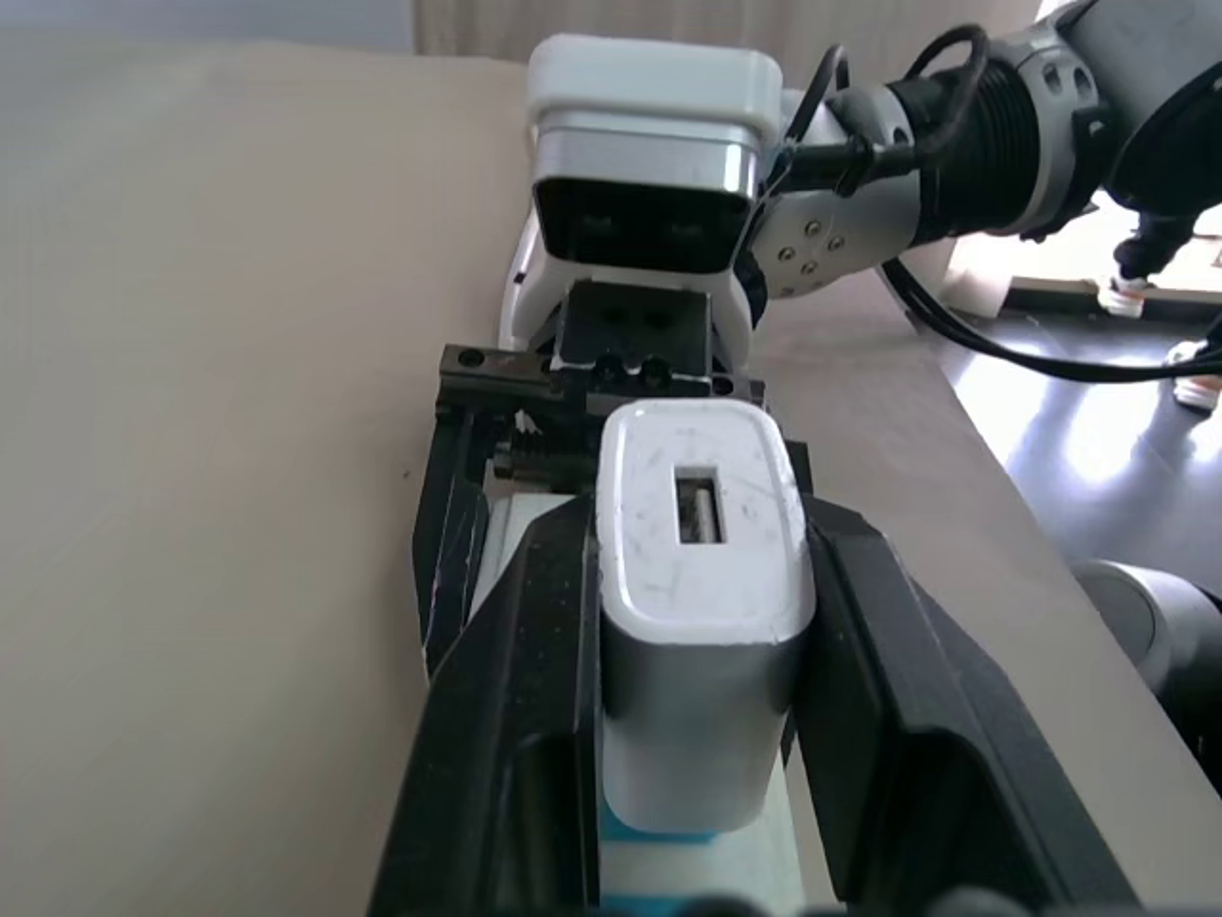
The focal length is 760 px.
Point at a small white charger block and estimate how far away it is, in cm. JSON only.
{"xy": [695, 631], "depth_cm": 7.3}
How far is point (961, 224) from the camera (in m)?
0.265
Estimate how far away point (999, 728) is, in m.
0.061
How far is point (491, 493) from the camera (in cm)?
18.6
